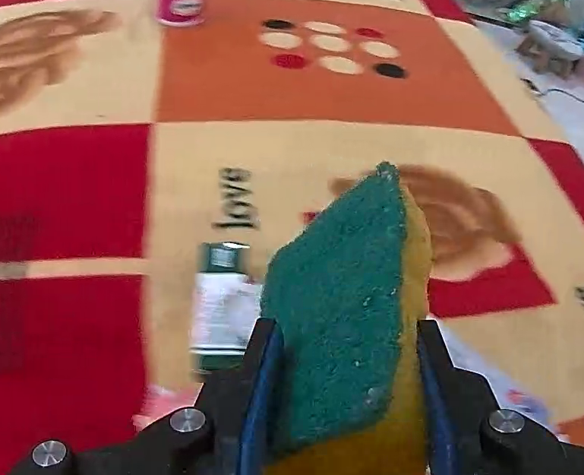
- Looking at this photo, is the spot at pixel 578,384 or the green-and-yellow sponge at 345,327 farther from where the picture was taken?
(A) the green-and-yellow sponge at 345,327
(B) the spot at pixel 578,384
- (B)
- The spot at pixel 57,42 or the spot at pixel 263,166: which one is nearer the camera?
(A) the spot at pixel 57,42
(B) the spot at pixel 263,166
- (B)
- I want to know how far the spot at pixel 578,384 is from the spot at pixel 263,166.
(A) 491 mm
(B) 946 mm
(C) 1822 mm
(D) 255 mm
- (D)
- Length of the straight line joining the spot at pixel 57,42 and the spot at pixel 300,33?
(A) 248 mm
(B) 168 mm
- (A)
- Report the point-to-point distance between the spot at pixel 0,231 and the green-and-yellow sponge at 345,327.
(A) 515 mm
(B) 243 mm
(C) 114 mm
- (B)
